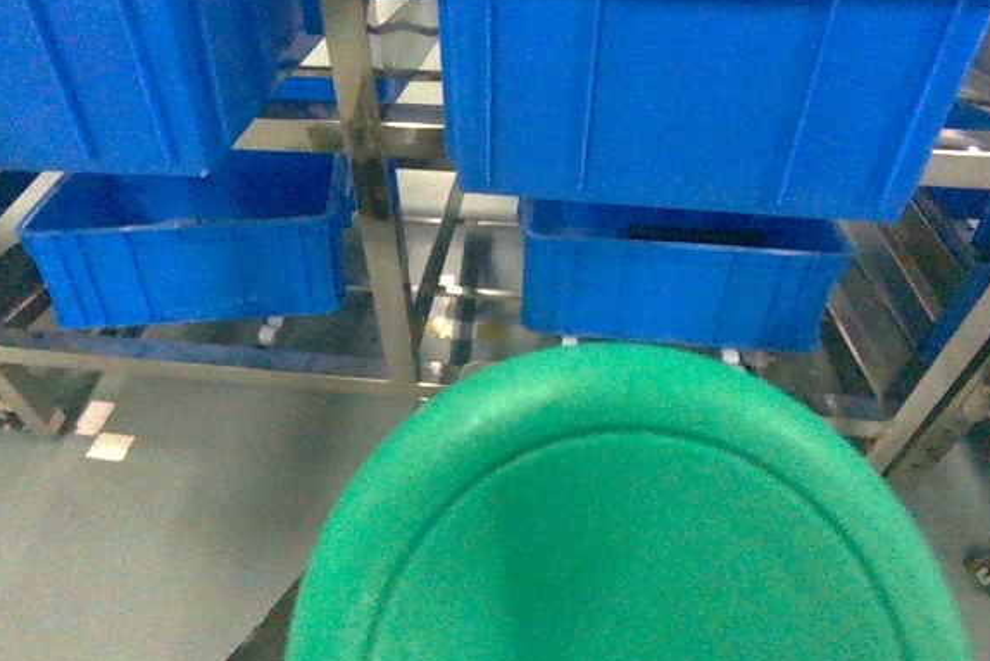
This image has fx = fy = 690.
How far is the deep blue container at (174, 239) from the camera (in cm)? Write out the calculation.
Physical size ~ 43.4 cm
Endpoints: (25, 249), (346, 228)
Apparent size = sqrt((346 - 25)**2 + (249 - 228)**2) = 322 px
Distance from the camera = focal length * physical size / apparent size = 690 * 43.4 / 322 = 93.0 cm
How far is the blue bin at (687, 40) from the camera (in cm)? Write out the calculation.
Physical size ~ 33.1 cm
Endpoints: (440, 23), (972, 60)
Apparent size = sqrt((972 - 440)**2 + (60 - 23)**2) = 533 px
Distance from the camera = focal length * physical size / apparent size = 690 * 33.1 / 533 = 42.8 cm
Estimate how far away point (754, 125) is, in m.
0.458
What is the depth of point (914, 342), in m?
0.914
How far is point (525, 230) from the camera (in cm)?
93.7
